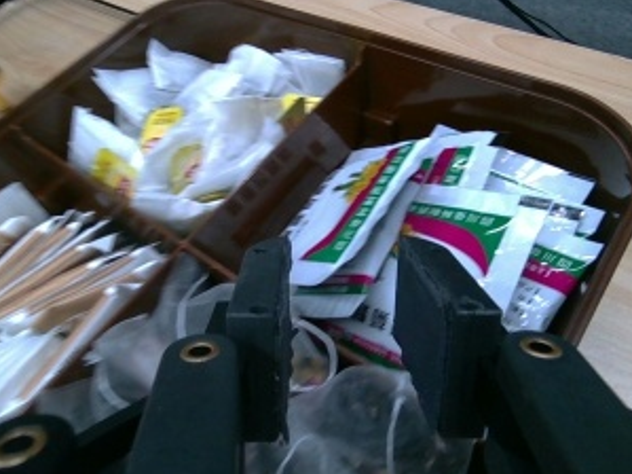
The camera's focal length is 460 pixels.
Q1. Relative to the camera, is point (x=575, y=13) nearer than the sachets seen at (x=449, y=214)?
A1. No

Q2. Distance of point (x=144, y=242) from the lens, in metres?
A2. ~0.193 metres

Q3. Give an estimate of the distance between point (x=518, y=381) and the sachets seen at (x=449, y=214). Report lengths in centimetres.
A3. ~11.1 centimetres

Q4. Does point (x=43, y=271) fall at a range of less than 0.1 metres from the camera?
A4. No

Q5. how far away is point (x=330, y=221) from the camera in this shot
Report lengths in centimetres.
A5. ~18.2 centimetres

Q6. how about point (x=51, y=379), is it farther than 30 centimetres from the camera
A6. No

